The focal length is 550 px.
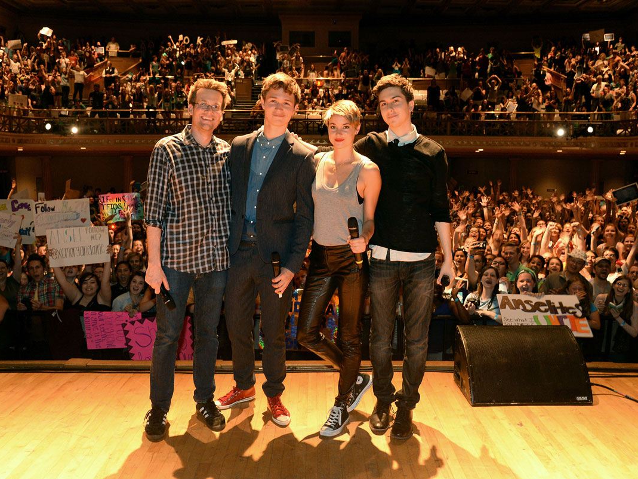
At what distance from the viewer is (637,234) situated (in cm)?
602

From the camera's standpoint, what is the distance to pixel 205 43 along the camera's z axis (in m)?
20.8

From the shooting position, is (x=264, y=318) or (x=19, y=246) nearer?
(x=264, y=318)

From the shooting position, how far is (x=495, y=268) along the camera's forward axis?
4462 mm

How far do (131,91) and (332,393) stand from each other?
15393mm

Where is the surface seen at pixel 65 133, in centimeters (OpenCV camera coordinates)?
(-725, -304, 1566)

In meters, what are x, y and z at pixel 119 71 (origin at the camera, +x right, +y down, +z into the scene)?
(-7.94, -6.67, 21.73)

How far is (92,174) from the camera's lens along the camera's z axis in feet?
65.0

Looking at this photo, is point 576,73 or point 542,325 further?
point 576,73

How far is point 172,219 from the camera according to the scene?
2.85 metres

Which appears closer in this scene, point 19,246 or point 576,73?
point 19,246

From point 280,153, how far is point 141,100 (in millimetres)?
14755

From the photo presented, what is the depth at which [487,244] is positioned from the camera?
660 cm

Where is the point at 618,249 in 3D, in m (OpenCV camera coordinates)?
(3.37, 0.11, 6.29)

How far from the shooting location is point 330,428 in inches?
116

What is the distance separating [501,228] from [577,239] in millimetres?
1087

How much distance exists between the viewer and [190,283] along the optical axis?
2.94 m

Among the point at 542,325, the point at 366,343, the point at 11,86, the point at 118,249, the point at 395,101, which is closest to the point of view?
the point at 395,101

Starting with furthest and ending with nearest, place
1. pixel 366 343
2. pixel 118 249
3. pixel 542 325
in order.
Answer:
pixel 118 249 → pixel 366 343 → pixel 542 325

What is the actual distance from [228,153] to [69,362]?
1946 millimetres

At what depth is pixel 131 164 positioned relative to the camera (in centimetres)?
1805

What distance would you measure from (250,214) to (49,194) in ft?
56.7

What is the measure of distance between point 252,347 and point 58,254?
223cm
